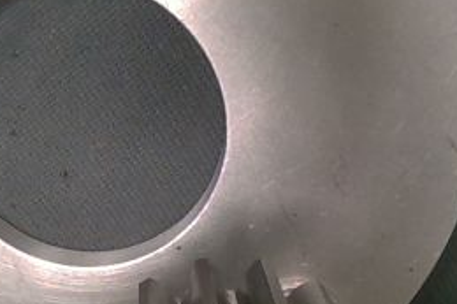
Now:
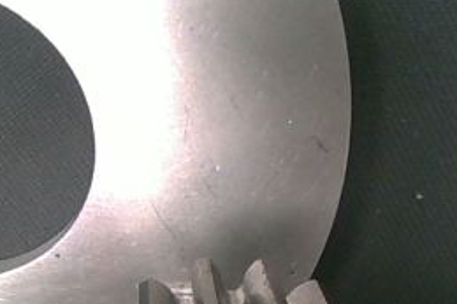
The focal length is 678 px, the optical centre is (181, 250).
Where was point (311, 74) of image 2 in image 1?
[451, 74]
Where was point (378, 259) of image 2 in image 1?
out of view
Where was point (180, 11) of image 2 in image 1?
[325, 6]
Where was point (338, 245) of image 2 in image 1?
[452, 243]
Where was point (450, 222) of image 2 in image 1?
out of view
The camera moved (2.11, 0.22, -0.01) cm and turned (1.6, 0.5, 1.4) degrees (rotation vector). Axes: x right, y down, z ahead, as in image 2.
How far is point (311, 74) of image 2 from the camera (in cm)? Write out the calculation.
Same point in image 1: (451, 74)
Lens distortion: small
Corrected for the turn = (451, 74) rotated by (-1.6, -0.5, -1.4) degrees = (438, 88)
Disparity in x = 438 - 311 = 127 px
Pixels from centre = 438 - 181 = 257 px
Depth = (focal length · move right - pixels from centre · move ahead) / disparity = (678 · 2.11 - 257 · (-0.01)) / 127 = (1430.58 - (-2.57)) / 127 = 1433.15 / 127 = 11.3 cm
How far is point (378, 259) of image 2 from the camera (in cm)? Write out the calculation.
Same point in image 1: out of view, so can't triangulate
Depth ≈ 13.3 cm
